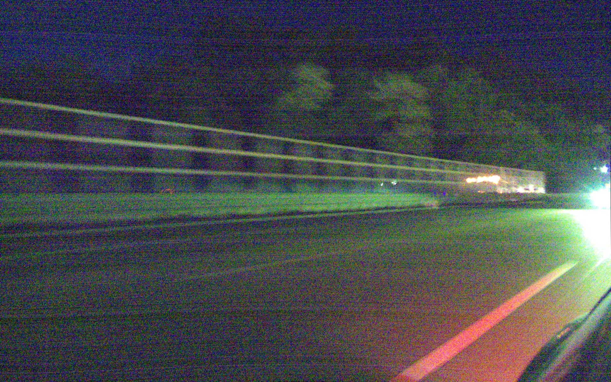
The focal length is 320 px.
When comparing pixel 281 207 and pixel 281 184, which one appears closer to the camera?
pixel 281 207

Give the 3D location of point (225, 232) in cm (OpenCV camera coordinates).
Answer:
(-244, 142, 1020)

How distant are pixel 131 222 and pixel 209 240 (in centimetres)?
501

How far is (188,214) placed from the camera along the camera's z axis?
44.9 ft

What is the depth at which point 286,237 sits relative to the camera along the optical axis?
30.6 feet

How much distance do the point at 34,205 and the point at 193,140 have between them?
15.5 meters

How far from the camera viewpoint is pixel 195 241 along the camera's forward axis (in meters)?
8.53

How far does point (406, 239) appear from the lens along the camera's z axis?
9.21m

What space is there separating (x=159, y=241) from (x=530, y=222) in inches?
594

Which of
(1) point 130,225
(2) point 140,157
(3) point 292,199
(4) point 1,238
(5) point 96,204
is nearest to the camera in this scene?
(4) point 1,238

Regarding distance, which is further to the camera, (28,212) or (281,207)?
(281,207)

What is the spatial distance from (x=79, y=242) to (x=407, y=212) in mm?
16737

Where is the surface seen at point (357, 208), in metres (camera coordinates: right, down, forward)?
(3.74, 1.33, 20.93)

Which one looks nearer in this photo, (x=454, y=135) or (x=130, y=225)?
(x=130, y=225)

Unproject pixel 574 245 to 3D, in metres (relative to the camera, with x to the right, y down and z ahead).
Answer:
(7.28, 1.49, 8.42)

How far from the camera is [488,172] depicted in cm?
3609

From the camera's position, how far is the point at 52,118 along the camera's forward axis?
22942mm

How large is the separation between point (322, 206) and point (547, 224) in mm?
10718

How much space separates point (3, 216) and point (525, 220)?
804 inches

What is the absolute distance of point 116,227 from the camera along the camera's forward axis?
10.7m

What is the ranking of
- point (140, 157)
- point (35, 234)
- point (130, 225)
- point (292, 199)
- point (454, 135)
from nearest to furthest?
point (35, 234) < point (130, 225) < point (292, 199) < point (140, 157) < point (454, 135)

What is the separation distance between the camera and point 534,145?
4854 cm

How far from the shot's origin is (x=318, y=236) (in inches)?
378
